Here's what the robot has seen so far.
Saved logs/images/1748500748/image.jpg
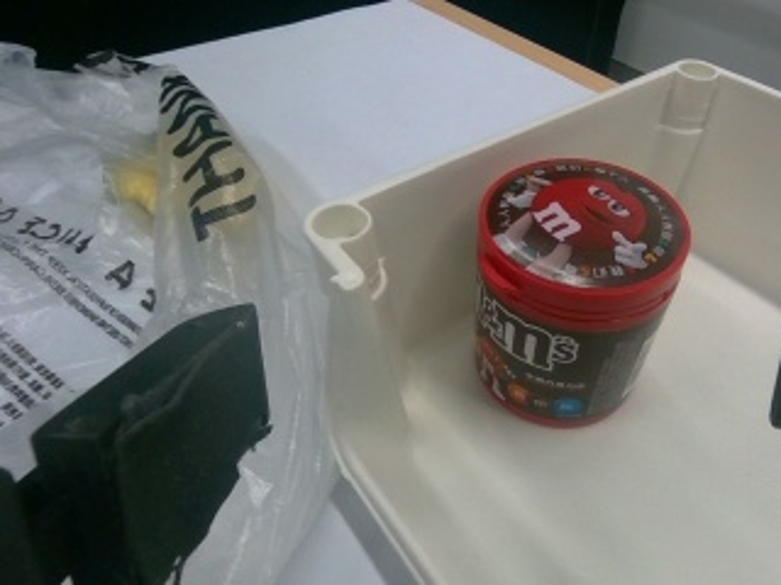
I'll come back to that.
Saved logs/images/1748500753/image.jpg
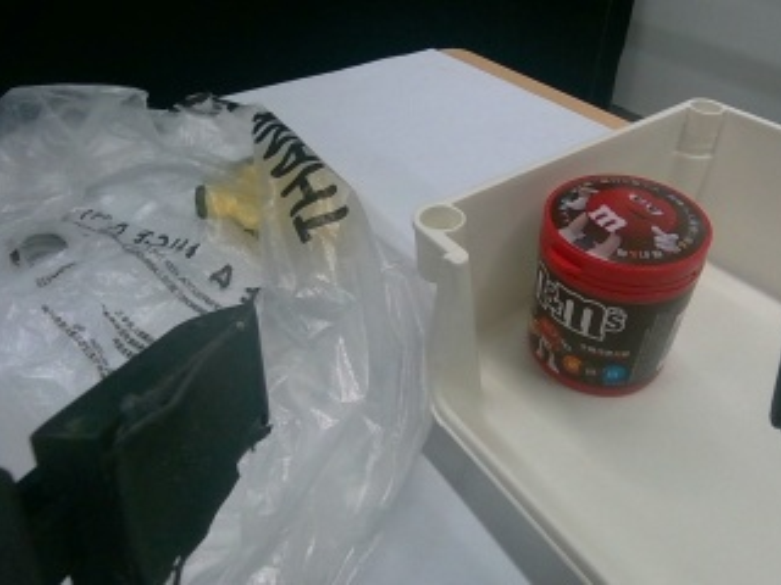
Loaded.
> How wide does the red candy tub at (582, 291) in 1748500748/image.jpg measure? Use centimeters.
5.6
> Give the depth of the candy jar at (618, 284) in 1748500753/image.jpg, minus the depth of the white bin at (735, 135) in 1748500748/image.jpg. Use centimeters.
-4.1
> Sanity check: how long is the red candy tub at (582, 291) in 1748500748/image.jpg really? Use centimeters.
9.2
